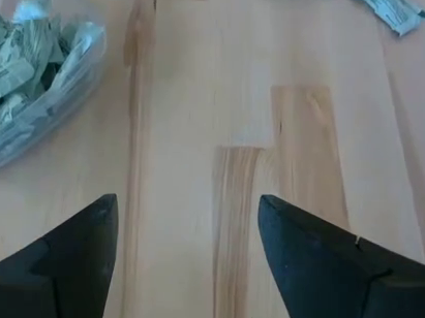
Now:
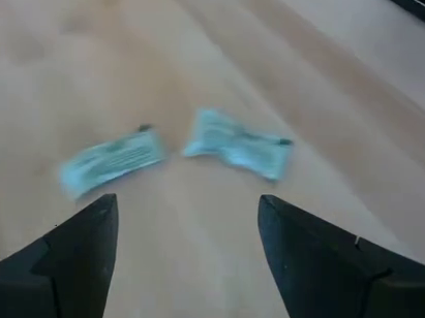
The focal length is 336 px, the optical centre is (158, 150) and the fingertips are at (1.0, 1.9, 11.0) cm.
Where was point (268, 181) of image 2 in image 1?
[394, 34]
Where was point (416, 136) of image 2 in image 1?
out of view
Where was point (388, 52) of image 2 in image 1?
out of view
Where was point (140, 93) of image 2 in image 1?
out of view
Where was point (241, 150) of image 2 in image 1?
[389, 5]
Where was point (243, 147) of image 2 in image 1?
[392, 2]
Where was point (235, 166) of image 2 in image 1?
[377, 16]
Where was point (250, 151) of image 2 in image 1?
[395, 8]
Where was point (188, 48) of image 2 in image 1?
out of view
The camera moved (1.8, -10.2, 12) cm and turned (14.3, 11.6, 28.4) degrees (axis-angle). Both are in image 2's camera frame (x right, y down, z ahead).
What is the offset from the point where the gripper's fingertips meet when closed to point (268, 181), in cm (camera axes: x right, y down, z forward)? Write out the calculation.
Same point in image 1: (394, 34)
Lens distortion: small
With the camera's turn undone = (394, 34) rotated by (-14.3, -11.6, -28.4) degrees = (244, 60)
Disparity in y = 60 − 181 = -121 px
Pixels from centre = 60 − 150 = -90 px
Depth = (focal length × move down − pixels from centre × move ahead) ÷ disparity = (336 × (-10.2) − (-90) × 12) ÷ (-121) = (-3427.2 − (-1080)) ÷ (-121) = -2347.2 ÷ (-121) = 19.4 cm
Right of the camera = (x − centre x) × depth ÷ focal length = (268 − 158) × 19.4 ÷ 336 = 6.4 cm
Down from the camera = (y − centre y) × depth ÷ focal length = (181 − 150) × 19.4 ÷ 336 = 1.8 cm
Offset = (right, down, depth) − fingertips = (6.4, 1.8, 19.4) − (1.0, 1.9, 11.0) = (5.4, -0.1, 8.4) cm
Between the fingers? no
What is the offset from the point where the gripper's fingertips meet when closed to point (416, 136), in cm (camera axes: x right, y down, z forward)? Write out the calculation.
Same point in image 1: out of view, so can't triangulate
Depth by eye ≈ 19.5 cm
Right of the camera = (x − centre x) × depth ÷ focal length = (416 − 158) × 19.5 ÷ 336 = 15.0 cm
Down from the camera = (y − centre y) × depth ÷ focal length = (136 − 150) × 19.5 ÷ 336 = -0.8 cm
Offset = (right, down, depth) − fingertips = (15.0, -0.8, 19.5) − (1.0, 1.9, 11.0) = (14.0, -2.7, 8.5) cm
Between the fingers? no
